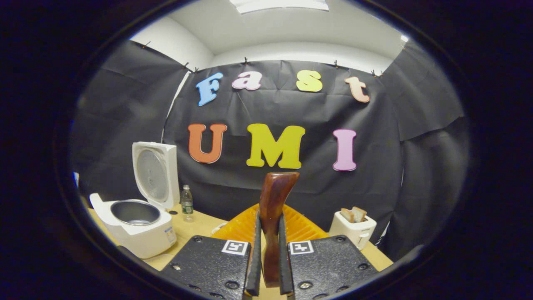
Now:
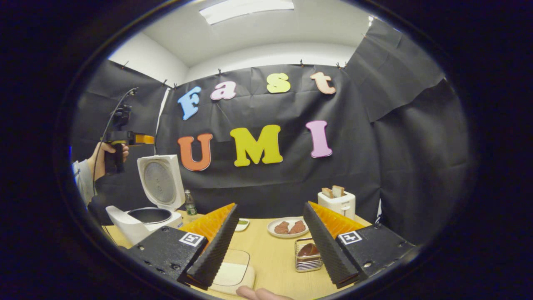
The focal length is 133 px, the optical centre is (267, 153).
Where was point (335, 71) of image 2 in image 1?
[371, 79]
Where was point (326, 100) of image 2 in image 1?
[359, 109]
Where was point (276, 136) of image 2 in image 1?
[299, 139]
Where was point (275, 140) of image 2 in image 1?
[297, 144]
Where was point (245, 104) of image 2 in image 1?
[269, 99]
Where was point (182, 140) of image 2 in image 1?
[193, 127]
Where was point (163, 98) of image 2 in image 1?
[181, 80]
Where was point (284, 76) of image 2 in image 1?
[316, 74]
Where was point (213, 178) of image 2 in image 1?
[220, 174]
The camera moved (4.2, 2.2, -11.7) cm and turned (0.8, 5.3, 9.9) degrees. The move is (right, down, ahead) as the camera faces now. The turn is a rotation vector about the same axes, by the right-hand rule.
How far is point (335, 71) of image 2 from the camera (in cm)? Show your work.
In image 1: (371, 79)
Lens distortion: too large to triangulate
Depth ≈ 97.4 cm
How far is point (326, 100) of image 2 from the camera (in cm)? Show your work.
In image 1: (359, 109)
Lens distortion: too large to triangulate
Depth ≈ 96.0 cm
